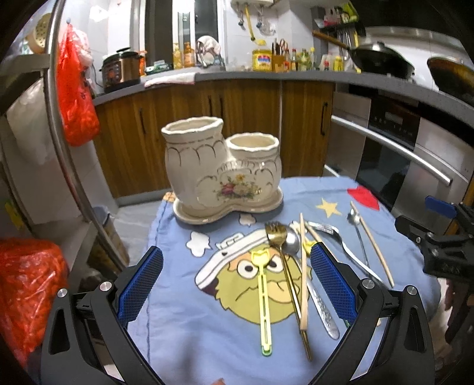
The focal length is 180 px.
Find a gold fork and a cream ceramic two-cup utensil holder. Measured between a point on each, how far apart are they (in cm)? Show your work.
Gold fork: at (275, 230), depth ≈ 25.3 cm
Cream ceramic two-cup utensil holder: at (216, 175), depth ≈ 23.3 cm
Gap across the image ≈ 11.1 cm
Depth gap = 25.3 - 23.3 = 2.0 cm
Distance = √(gap across the image² + depth gap²) = √(11.1² + 2.0²) = 11.3 cm
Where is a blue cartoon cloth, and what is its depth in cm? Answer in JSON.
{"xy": [196, 329], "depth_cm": 14.8}
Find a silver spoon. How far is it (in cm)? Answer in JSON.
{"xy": [290, 248], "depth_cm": 23.4}
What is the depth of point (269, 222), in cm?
28.8
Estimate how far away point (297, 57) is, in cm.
102.2
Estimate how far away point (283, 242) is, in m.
0.239
